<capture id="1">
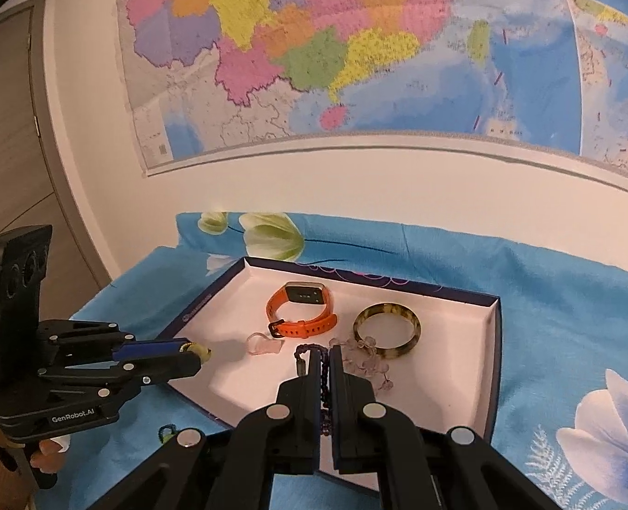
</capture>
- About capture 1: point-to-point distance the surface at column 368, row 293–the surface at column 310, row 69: 26.7 centimeters
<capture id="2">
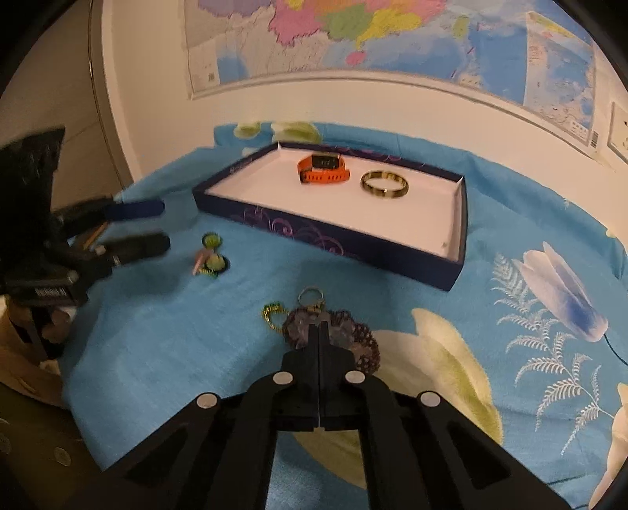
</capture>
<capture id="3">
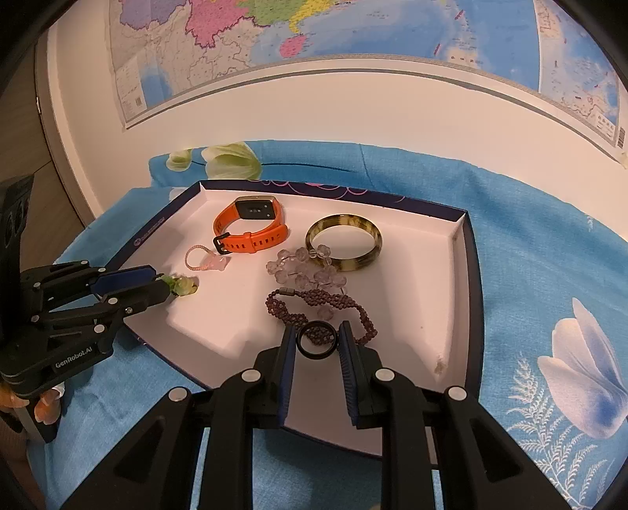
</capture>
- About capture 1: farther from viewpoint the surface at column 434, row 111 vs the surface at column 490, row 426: the surface at column 434, row 111
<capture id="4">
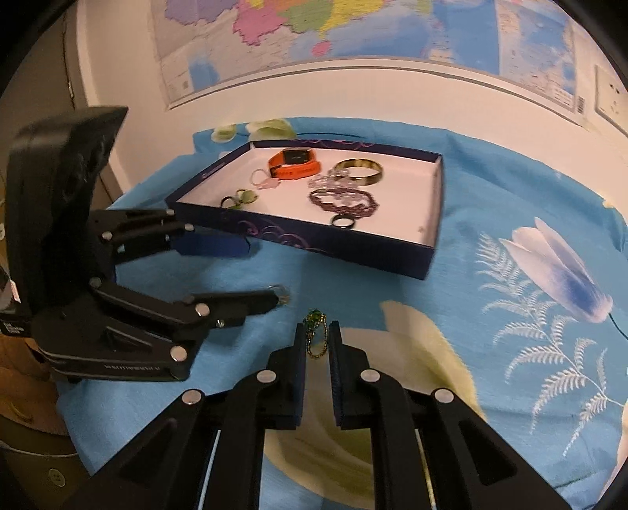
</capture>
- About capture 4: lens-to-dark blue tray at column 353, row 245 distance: 16.7 centimeters
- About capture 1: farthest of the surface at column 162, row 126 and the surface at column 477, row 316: the surface at column 162, row 126
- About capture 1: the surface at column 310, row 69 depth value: 28.4 centimeters
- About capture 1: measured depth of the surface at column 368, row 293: 28.1 centimeters
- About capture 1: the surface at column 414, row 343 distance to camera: 22.2 centimeters
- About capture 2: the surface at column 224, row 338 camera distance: 15.5 centimeters
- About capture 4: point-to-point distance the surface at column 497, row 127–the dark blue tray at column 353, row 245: 31.2 centimeters
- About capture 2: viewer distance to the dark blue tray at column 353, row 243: 18.7 centimeters
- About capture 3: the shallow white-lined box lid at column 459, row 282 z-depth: 15.2 centimeters
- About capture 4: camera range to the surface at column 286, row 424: 6.6 centimeters
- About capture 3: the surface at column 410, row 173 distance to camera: 23.0 centimeters
